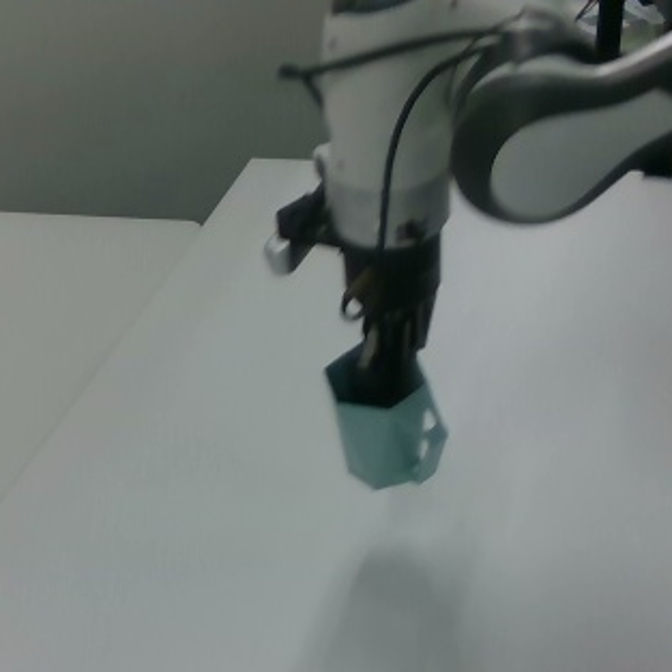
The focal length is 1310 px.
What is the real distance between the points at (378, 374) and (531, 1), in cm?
28.6
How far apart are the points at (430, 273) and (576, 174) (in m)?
0.190
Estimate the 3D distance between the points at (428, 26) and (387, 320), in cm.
23.1
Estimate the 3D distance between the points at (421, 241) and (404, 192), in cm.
6.2
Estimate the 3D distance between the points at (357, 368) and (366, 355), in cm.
1.8
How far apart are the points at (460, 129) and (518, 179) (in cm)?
4.8
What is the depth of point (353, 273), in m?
0.989
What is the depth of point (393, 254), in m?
0.959
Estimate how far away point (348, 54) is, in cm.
85.4
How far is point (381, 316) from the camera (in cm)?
99.8
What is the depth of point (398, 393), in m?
1.080
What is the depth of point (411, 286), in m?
0.978
